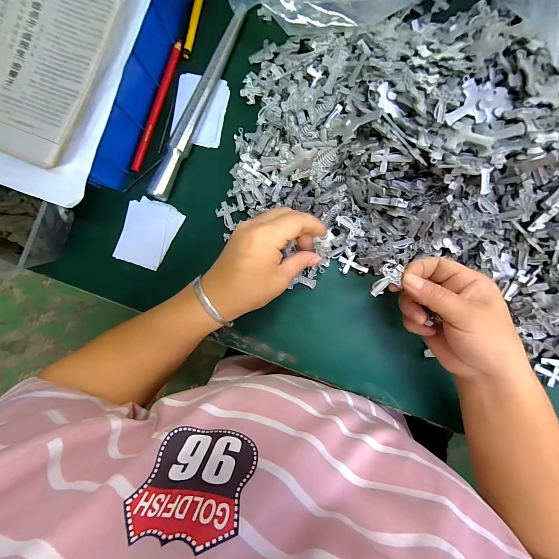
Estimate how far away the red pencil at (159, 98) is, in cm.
31.6
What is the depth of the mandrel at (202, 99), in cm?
30.7
